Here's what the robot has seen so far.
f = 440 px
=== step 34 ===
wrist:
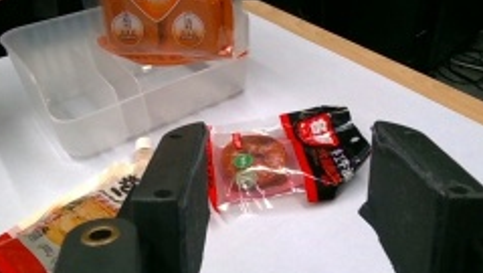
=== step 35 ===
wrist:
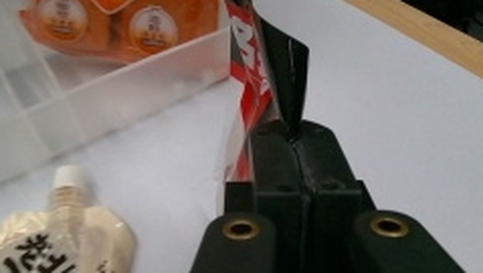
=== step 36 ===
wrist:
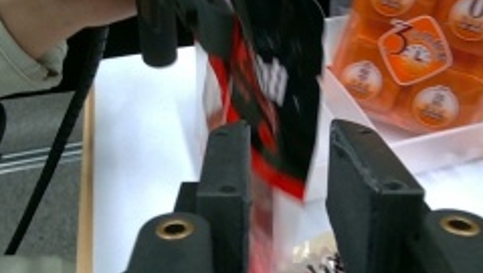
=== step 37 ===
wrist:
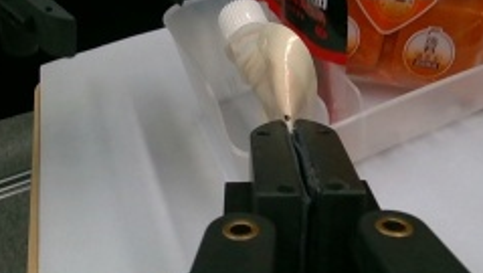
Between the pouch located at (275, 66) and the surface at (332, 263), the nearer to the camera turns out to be the surface at (332, 263).
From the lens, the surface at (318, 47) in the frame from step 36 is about 12.7 cm away.
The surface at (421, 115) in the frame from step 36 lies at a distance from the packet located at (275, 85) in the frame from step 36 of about 28.7 cm.
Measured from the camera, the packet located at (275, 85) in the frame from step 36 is 14.0 cm away.
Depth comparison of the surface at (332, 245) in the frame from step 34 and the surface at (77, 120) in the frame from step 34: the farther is the surface at (77, 120) in the frame from step 34.
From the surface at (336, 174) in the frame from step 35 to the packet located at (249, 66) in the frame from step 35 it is 7.1 cm.
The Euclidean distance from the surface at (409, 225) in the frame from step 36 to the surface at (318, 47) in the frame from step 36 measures 6.5 cm.
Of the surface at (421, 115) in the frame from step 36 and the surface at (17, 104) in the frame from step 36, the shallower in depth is the surface at (421, 115) in the frame from step 36.
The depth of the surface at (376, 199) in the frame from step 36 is 7.6 cm.
